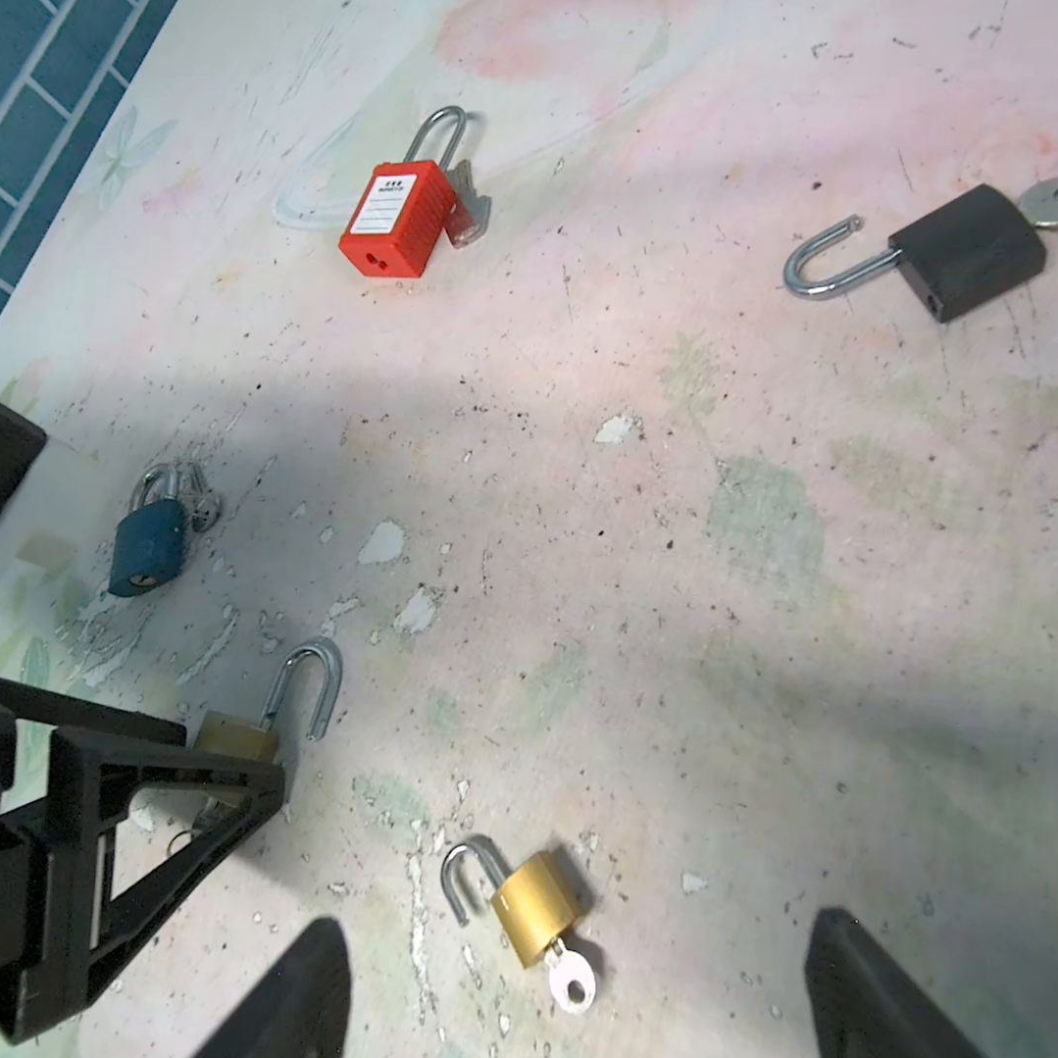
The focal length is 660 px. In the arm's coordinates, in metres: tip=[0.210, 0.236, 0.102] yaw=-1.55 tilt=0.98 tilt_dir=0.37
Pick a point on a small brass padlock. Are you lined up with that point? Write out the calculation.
Small brass padlock: pixel (535, 902)
Spot straight below the gripper: (722, 922)
Error right in the picture ≈ -0.047 m
Error up in the picture ≈ 0.004 m
Picture right, in the arm's axes = (cos(yaw), sin(yaw)) = (cos(-1.55), sin(-1.55)) = (0.021, -1.000)
Picture up, in the arm's axes = (-sin(yaw), cos(yaw)) = (1.000, 0.021)
Move = error right × picture right + error up × picture up = -0.047 × (0.021, -1.000) + 0.004 × (1.000, 0.021) = (0.003, 0.047) m
Goal = tip + move = (0.210, 0.236) + (0.003, 0.047) = (0.213, 0.283) m
Length of the move = √(0.003² + 0.047²) = 0.047 m
Lined up (within 0.02 m)? 0.047 ≥ 0.02, so no
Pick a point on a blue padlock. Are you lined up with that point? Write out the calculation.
Blue padlock: pixel (170, 506)
Spot straight below the gripper: (722, 922)
Error right in the picture ≈ -0.243 m
Error up in the picture ≈ 0.162 m
Picture right, in the arm's axes = (cos(yaw), sin(yaw)) = (cos(-1.55), sin(-1.55)) = (0.021, -1.000)
Picture up, in the arm's axes = (-sin(yaw), cos(yaw)) = (1.000, 0.021)
Move = error right × picture right + error up × picture up = -0.243 × (0.021, -1.000) + 0.162 × (1.000, 0.021) = (0.157, 0.246) m
Goal = tip + move = (0.210, 0.236) + (0.157, 0.246) = (0.367, 0.482) m
Length of the move = √(0.157² + 0.246²) = 0.292 m
Lined up (within 0.02 m)? 0.292 ≥ 0.02, so no
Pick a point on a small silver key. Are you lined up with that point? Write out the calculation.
Small silver key: pixel (1038, 204)
Spot straight below the gripper: (722, 922)
Error right in the picture ≈ 0.112 m
Error up in the picture ≈ 0.176 m
Picture right, in the arm's axes = (cos(yaw), sin(yaw)) = (cos(-1.55), sin(-1.55)) = (0.021, -1.000)
Picture up, in the arm's axes = (-sin(yaw), cos(yaw)) = (1.000, 0.021)
Move = error right × picture right + error up × picture up = 0.112 × (0.021, -1.000) + 0.176 × (1.000, 0.021) = (0.178, -0.108) m
Goal = tip + move = (0.210, 0.236) + (0.178, -0.108) = (0.388, 0.128) m
Length of the move = √(0.178² + (-0.108)²) = 0.208 m
Lined up (within 0.02 m)? 0.208 ≥ 0.02, so no
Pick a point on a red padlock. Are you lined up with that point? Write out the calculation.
Red padlock: pixel (418, 204)
Spot straight below the gripper: (722, 922)
Error right in the picture ≈ -0.103 m
Error up in the picture ≈ 0.269 m
Picture right, in the arm's axes = (cos(yaw), sin(yaw)) = (cos(-1.55), sin(-1.55)) = (0.021, -1.000)
Picture up, in the arm's axes = (-sin(yaw), cos(yaw)) = (1.000, 0.021)
Move = error right × picture right + error up × picture up = -0.103 × (0.021, -1.000) + 0.269 × (1.000, 0.021) = (0.267, 0.109) m
Goal = tip + move = (0.210, 0.236) + (0.267, 0.109) = (0.477, 0.345) m
Length of the move = √(0.267² + 0.109²) = 0.288 m
Lined up (within 0.02 m)? 0.288 ≥ 0.02, so no
